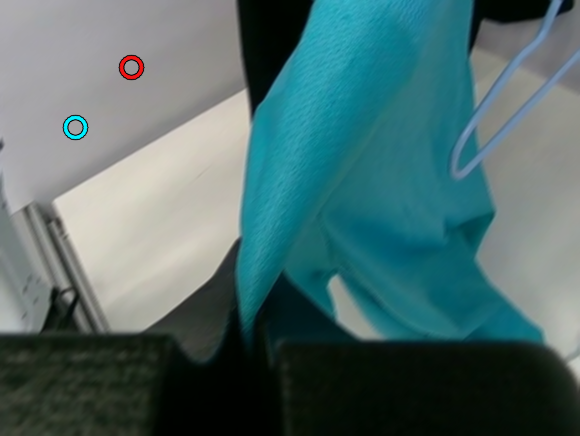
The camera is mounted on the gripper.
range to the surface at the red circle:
705 millimeters
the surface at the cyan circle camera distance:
709 millimeters
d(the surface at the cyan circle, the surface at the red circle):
124 millimeters
